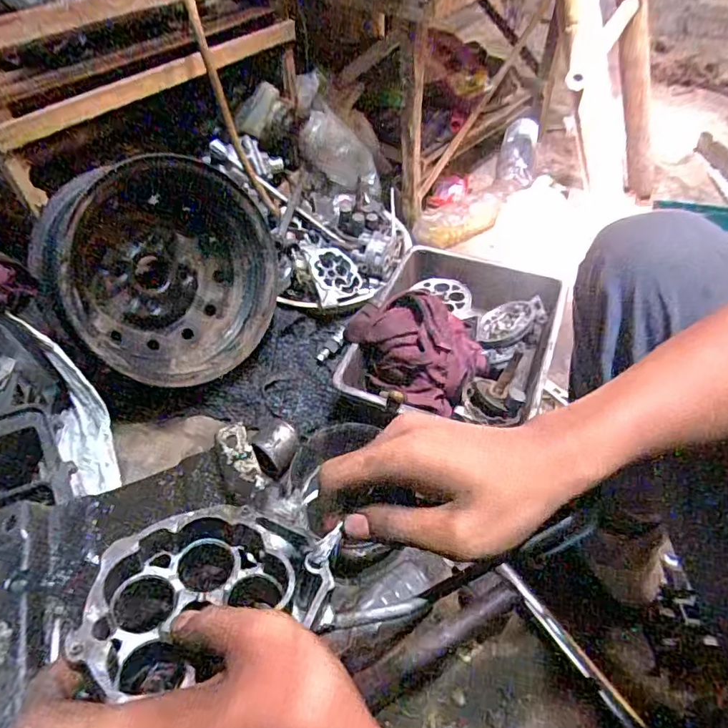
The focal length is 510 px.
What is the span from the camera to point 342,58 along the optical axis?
1.008 meters

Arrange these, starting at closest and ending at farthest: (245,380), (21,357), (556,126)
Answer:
(21,357), (245,380), (556,126)

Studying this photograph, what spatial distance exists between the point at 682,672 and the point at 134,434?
0.842 m

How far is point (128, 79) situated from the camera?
2.516 feet

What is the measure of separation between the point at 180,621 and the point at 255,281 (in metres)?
0.732

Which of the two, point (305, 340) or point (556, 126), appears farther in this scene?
point (556, 126)

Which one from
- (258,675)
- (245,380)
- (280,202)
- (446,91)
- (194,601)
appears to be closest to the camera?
(258,675)

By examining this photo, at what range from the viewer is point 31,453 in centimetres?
62.7

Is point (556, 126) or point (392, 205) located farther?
point (556, 126)

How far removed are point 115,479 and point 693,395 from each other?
0.728 meters

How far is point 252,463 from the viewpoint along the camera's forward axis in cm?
35.7

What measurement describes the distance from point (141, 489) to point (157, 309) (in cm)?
58.9

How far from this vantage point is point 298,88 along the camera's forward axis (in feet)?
3.337

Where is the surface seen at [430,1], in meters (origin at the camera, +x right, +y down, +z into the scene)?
(0.112, -0.607, 0.846)

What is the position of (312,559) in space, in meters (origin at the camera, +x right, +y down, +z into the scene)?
(-0.027, 0.103, 0.267)

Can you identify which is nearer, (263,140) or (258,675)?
(258,675)

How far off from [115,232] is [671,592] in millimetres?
961

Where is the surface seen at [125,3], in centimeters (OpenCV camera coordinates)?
(-32.2, -48.8, 68.4)

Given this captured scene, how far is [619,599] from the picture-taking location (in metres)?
0.657

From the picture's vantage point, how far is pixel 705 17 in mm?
1768

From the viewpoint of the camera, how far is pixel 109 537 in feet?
1.163

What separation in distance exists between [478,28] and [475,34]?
3.9cm

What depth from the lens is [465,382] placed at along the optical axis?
0.799 m
